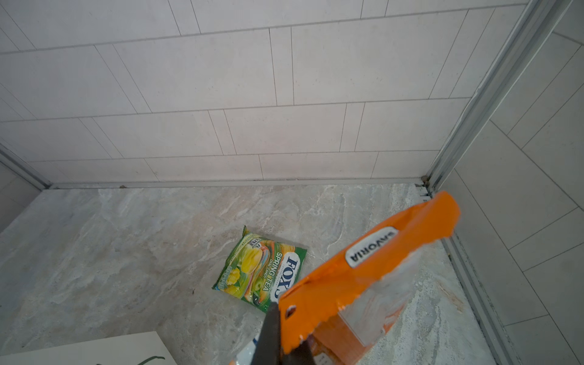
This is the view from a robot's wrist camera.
Comparing the metal corner post near (458, 135) with the spot at (241, 177), the nearer to the camera is the metal corner post near (458, 135).
The depth of the spot at (214, 331) is 36.8 cm.
The spot at (178, 305) appears at a camera distance of 40.1 cm.
In the comparison between the spot at (187, 106) and the spot at (244, 169), the closer to the camera is the spot at (187, 106).
The camera is separated from the spot at (66, 132) by 53.3 cm.
Measured from the camera, the spot at (263, 112) is 46.6 cm away.
The distance of the spot at (187, 106) from the metal corner post near (458, 135) is about 60.3 cm.
